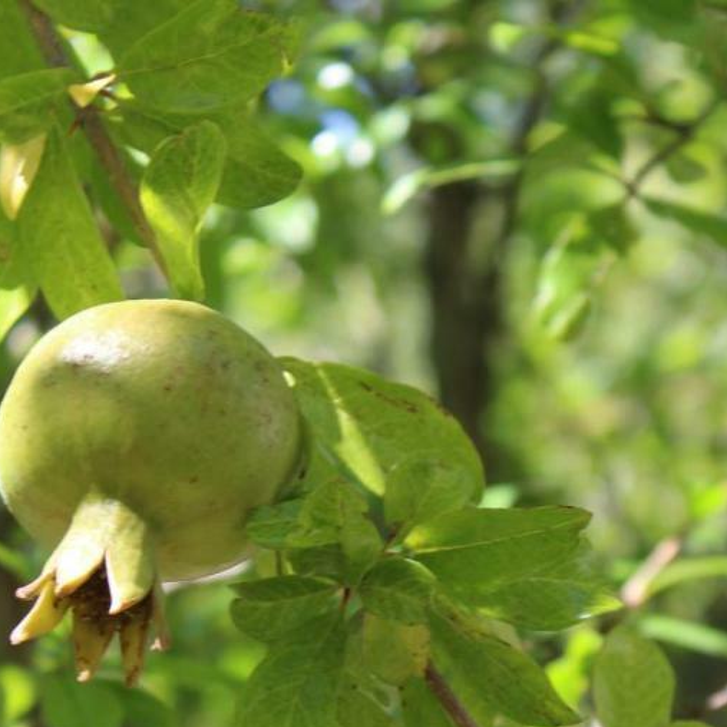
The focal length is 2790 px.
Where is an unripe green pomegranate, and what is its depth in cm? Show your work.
Location: (139, 465)
Opposite edges: (81, 678), (198, 307)
Span in pixels = √((198 - 81)² + (678 - 307)²) = 389 px
Actual span ≈ 8.0 cm
Depth = focal length × actual span / span in pixels = 2790 × 8.0 / 389 = 57.4 cm
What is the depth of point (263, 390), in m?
0.576
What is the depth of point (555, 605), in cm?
59.5
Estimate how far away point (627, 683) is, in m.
0.667
